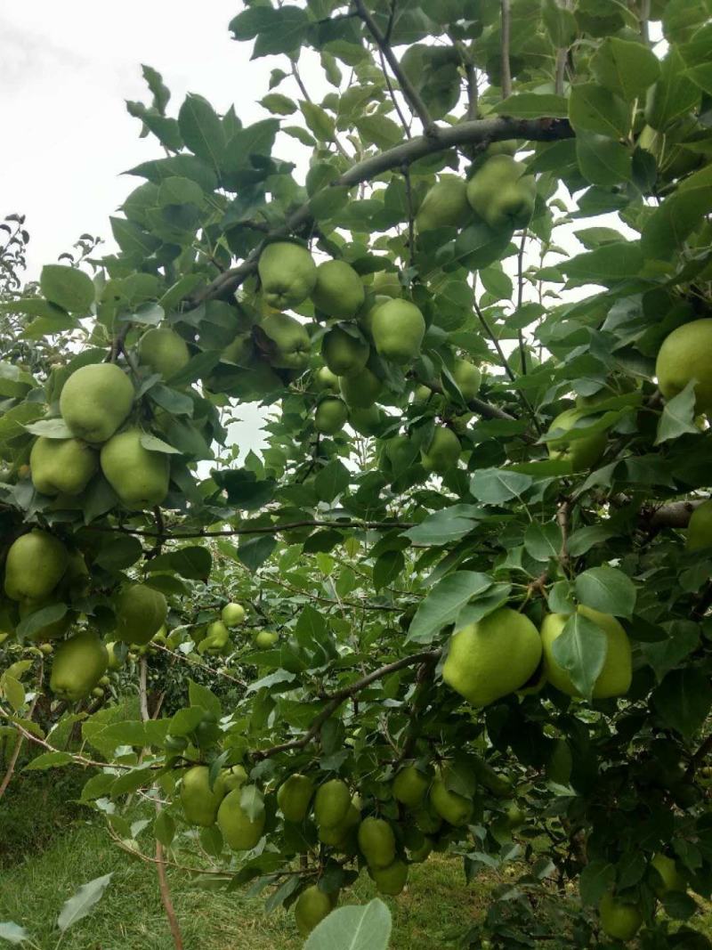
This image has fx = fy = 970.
<question>I'd like to know the width of the green leaf located at (581, 652).</question>
<answer>4.1 centimeters or so.</answer>
<question>From this photo, how wide is the green pear located at (493, 656)?</question>
<answer>8.4 centimeters wide.</answer>
<question>How far is the thick branch located at (394, 161) from me, looking through this camera?</question>
<answer>I'd estimate 104.6 centimeters.</answer>
